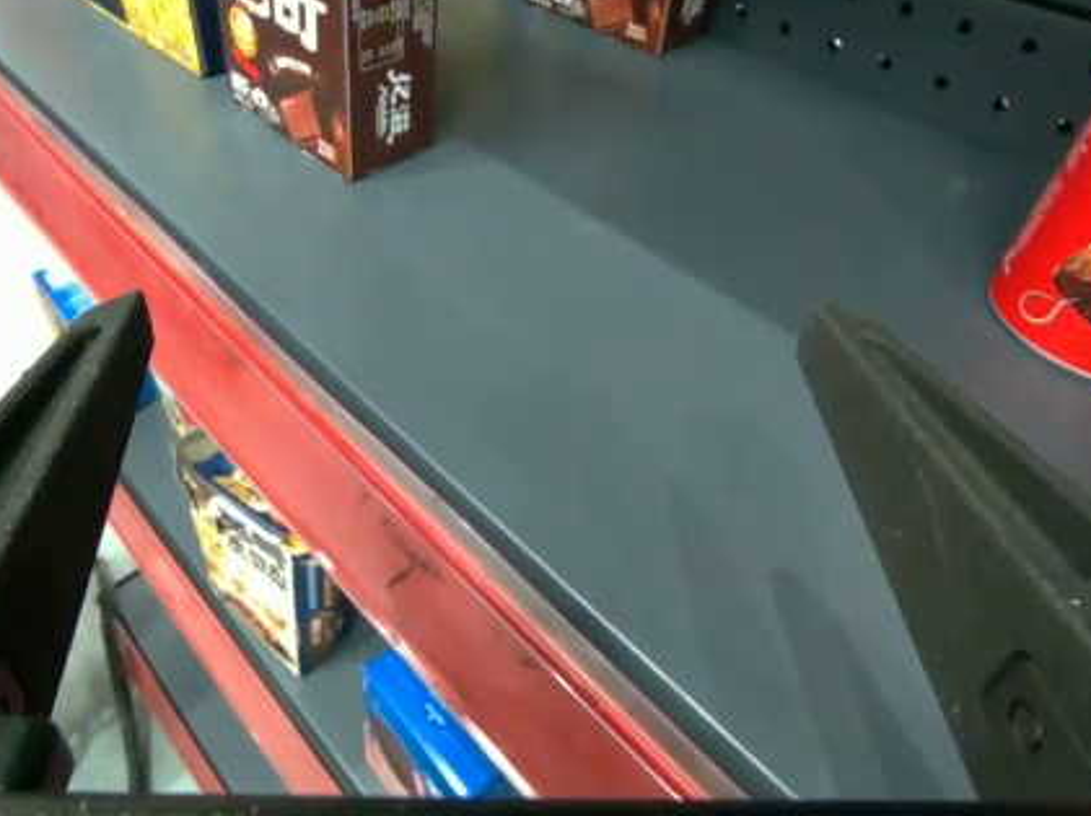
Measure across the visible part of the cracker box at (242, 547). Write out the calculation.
True size ≈ 16.5 cm
Edges: (177, 470), (330, 650)
Size in the image = √((330 - 177)² + (650 - 470)²) = 236 px
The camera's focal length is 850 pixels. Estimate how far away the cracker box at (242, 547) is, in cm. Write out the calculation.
Depth = focal length · true size / size in the image = 850 · 16.5 / 236 = 59.4 cm
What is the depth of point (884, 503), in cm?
10.2
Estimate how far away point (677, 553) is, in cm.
22.7
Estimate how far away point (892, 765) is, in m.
0.19
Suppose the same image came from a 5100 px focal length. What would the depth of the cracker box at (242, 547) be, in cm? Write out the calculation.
Depth = focal length · true size / size in the image = 5100 · 16.5 / 236 = 356.6 cm
